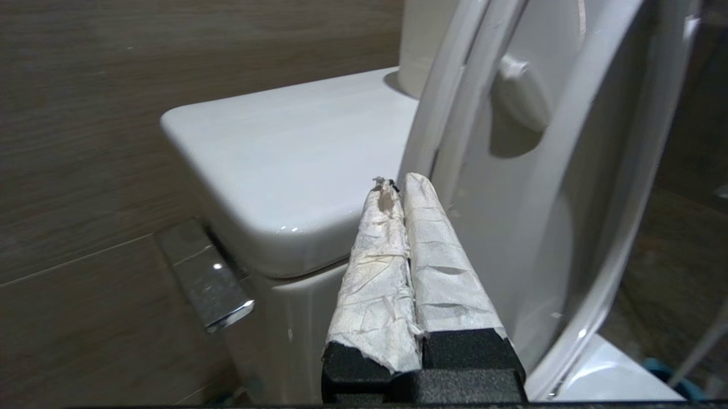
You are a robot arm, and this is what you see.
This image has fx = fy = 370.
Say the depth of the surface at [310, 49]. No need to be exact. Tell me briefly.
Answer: It's 40 cm away.
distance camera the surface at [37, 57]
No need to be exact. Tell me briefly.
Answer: 27 cm, roughly.
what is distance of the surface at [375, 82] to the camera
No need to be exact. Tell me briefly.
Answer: Roughly 32 cm from the viewpoint.
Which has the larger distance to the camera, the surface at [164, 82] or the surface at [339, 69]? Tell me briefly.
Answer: The surface at [339, 69] is further away.
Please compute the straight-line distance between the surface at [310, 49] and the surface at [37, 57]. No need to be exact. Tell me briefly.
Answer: Around 23 cm.
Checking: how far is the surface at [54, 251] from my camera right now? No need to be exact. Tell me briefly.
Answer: Estimated at 35 cm.
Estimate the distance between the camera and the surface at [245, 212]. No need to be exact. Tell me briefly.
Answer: Depth: 17 cm.
